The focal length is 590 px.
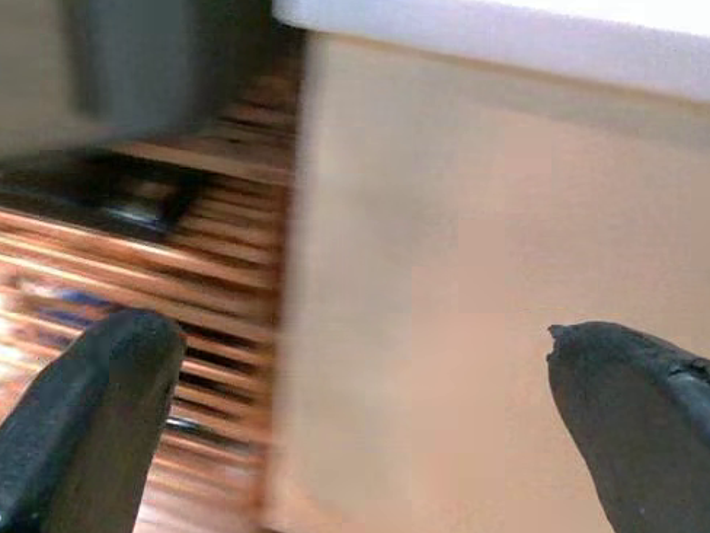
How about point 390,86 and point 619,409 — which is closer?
point 619,409

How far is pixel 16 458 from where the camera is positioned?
0.190 feet

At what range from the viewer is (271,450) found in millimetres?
731

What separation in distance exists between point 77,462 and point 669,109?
379mm

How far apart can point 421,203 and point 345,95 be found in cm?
9.4

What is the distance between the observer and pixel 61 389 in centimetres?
6.8

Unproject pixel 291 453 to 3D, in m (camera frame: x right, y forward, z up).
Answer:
(-0.078, 0.711, -0.231)

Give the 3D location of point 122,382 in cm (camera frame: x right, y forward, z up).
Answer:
(-3.1, 7.7, -1.6)

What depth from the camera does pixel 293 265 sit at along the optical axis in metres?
0.502

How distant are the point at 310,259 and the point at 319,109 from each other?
0.134 meters

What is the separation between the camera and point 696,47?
0.325 metres

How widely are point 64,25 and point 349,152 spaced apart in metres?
0.201

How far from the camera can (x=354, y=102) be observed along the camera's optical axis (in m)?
0.395

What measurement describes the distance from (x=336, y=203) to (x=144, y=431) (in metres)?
0.368

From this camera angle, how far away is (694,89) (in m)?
0.336

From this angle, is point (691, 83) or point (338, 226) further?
point (338, 226)

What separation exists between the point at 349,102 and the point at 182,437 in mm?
633

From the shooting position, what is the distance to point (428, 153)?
40.4 centimetres

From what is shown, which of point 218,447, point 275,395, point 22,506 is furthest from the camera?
point 218,447

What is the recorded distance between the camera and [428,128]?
394mm

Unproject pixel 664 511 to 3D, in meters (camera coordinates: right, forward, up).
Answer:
(0.040, 0.077, -0.032)

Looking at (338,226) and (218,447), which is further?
(218,447)

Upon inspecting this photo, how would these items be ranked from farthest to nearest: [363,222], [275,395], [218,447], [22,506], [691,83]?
[218,447] → [275,395] → [363,222] → [691,83] → [22,506]
